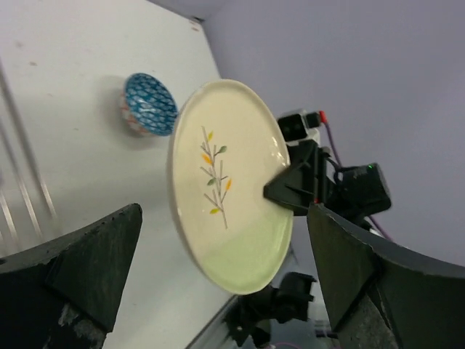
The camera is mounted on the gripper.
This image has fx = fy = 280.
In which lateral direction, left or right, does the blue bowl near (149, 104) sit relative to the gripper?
left
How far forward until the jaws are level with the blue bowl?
37.9 centimetres
